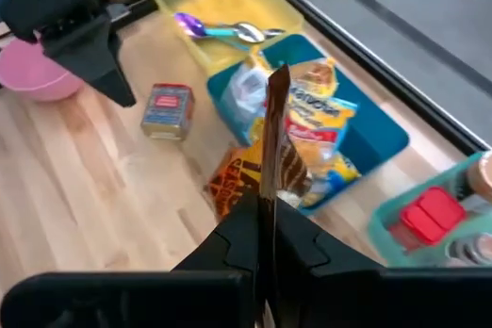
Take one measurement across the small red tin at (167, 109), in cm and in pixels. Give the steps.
Actual size ~ 9.0 cm
Opposite edges: (163, 139), (172, 84)
Size in the image = sqrt((172 - 163)**2 + (139 - 84)**2) = 56 px
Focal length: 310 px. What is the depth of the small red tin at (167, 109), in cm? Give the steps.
Distance = focal length * actual size / size in the image = 310 * 9.0 / 56 = 49.8 cm
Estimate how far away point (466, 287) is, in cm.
3.5
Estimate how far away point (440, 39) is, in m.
1.695
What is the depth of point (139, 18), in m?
0.645
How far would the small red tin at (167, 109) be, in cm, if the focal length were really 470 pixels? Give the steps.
Distance = focal length * actual size / size in the image = 470 * 9.0 / 56 = 75.5 cm
